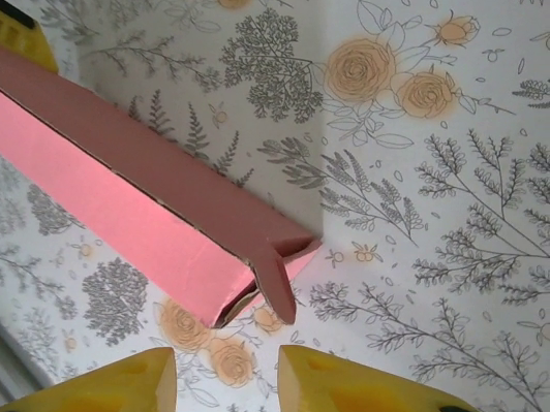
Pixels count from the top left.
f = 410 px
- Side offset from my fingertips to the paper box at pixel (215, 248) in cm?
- Left 0.3 centimeters.
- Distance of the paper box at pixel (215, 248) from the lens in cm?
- 12.5 centimeters.
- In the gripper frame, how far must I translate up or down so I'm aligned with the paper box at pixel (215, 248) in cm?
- Up 0.9 centimeters.
